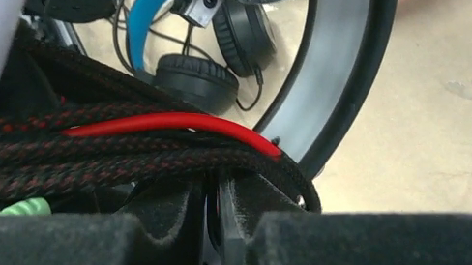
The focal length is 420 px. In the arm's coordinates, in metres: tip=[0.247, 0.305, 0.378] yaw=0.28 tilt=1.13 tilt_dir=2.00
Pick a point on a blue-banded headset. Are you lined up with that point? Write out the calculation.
Blue-banded headset: pixel (191, 77)
Spot straight below the gripper: (211, 139)
Offset right in the picture ≈ -0.112 m
Offset up in the picture ≈ 0.101 m
Picture right, in the arm's axes = (cos(yaw), sin(yaw)) = (cos(0.28), sin(0.28)) = (0.961, 0.276)
Picture up, in the arm's axes = (-sin(yaw), cos(yaw)) = (-0.276, 0.961)
Move = offset right × picture right + offset up × picture up = -0.112 × (0.961, 0.276) + 0.101 × (-0.276, 0.961) = (-0.136, 0.066) m
Goal = tip + move = (0.247, 0.305) + (-0.136, 0.066) = (0.111, 0.371) m
Length of the move = √((-0.136)² + 0.066²) = 0.151 m
Lined up (within 0.02 m)? 0.151 ≥ 0.02, so no
